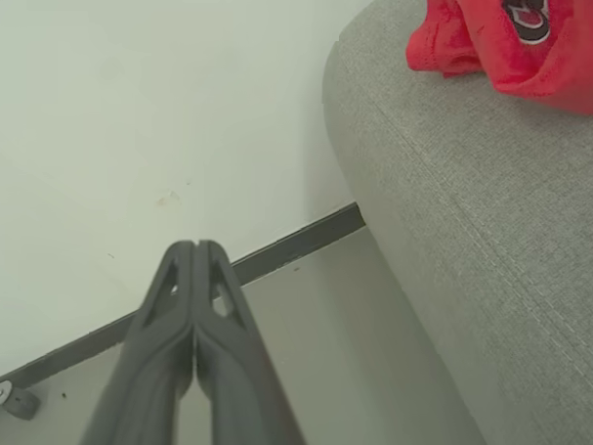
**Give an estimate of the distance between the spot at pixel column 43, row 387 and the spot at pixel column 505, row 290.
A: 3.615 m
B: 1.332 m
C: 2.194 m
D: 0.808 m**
D

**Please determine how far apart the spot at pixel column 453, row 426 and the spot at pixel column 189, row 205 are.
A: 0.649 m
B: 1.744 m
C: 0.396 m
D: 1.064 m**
C

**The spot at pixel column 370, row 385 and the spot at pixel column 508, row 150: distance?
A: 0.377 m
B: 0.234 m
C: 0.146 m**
A

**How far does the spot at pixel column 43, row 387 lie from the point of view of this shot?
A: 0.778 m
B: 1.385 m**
A

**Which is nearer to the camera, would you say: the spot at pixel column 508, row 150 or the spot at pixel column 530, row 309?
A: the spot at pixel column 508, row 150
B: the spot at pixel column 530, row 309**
B

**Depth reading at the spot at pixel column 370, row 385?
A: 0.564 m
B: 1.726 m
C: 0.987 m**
A

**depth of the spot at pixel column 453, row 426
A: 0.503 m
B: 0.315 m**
A

